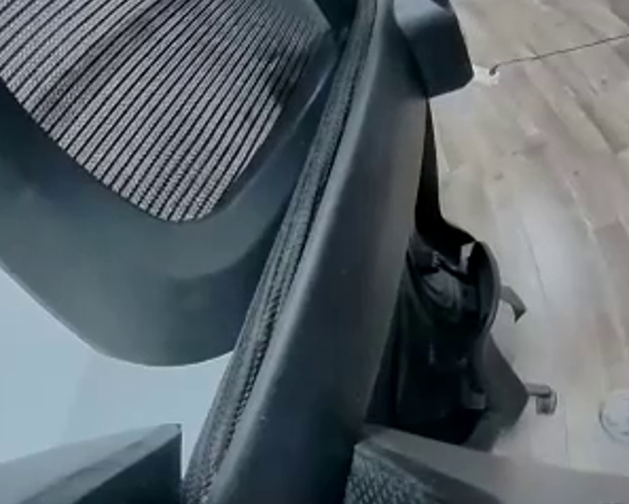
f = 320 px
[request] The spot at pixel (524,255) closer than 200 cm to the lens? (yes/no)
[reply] Yes.
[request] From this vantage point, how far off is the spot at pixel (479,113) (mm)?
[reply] 1398 mm.
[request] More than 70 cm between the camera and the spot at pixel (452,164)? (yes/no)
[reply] Yes.
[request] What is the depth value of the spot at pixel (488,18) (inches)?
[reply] 64.4 in.
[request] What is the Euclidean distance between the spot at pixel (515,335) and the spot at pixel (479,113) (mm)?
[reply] 1015 mm.
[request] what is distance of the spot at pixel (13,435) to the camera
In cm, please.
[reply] 64.1 cm.
